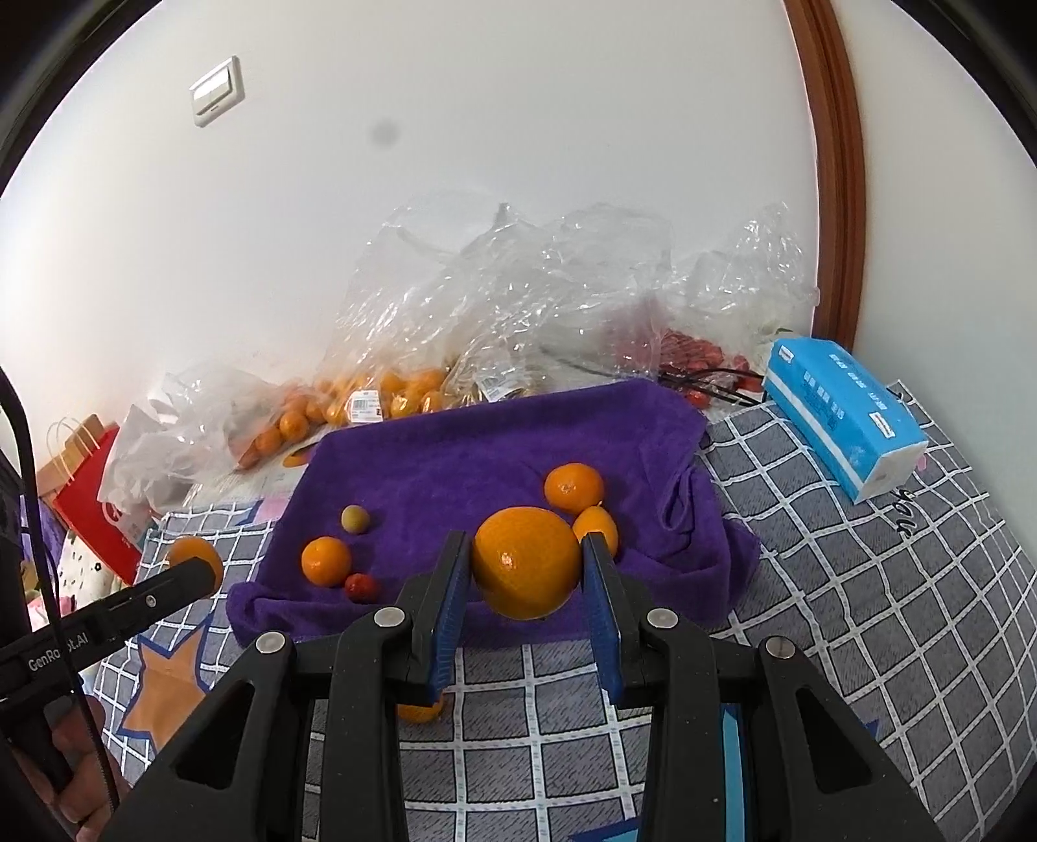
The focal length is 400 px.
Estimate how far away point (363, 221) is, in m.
0.40
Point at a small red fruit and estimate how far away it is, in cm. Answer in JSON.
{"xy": [361, 589], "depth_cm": 24.5}
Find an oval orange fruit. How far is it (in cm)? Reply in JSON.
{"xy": [527, 565], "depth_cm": 10.0}
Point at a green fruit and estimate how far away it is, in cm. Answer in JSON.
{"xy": [354, 515], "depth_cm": 30.1}
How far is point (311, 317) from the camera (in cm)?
46.8
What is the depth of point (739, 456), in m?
0.30
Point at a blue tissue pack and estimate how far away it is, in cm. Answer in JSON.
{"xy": [866, 436], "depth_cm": 20.8}
